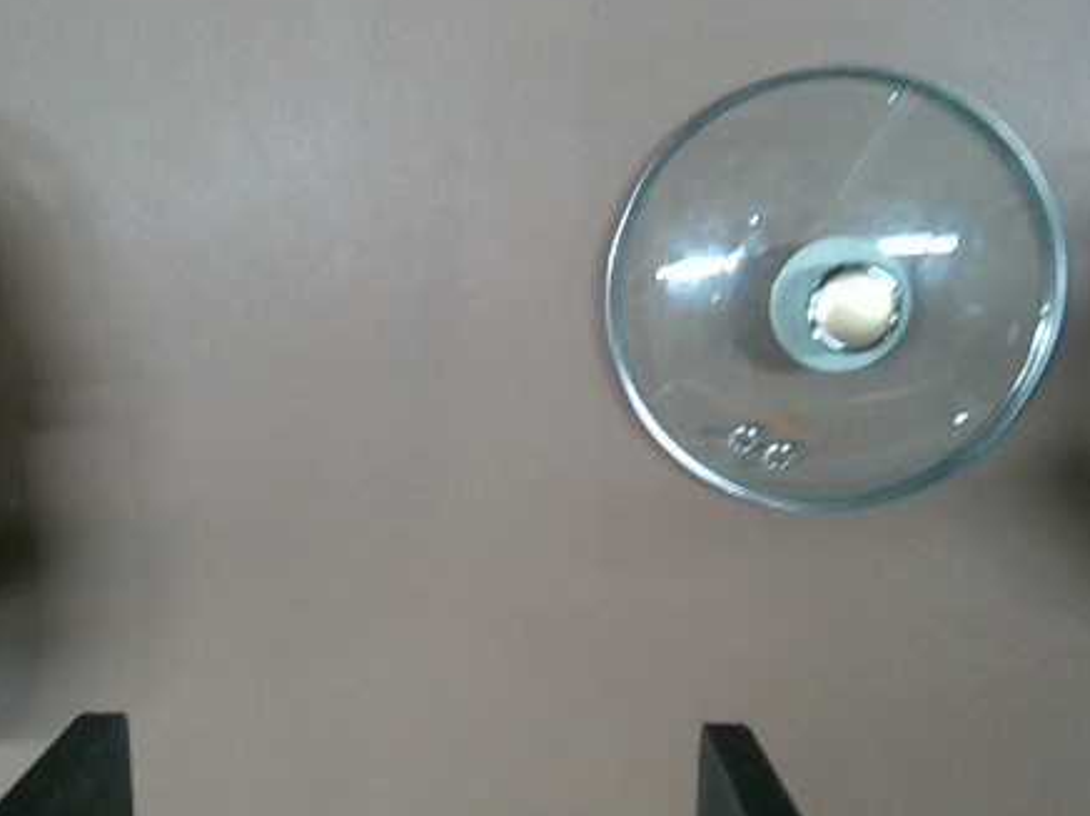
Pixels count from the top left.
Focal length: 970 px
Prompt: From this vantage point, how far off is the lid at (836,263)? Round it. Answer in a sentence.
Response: It's 0.48 m away.

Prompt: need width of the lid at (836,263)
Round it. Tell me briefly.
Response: Probably around 0.24 m.

